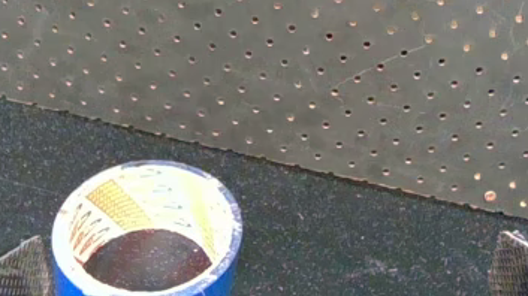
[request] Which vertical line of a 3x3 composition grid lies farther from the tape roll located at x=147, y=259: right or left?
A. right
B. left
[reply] A
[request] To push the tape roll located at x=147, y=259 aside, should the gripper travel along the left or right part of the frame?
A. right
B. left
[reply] B
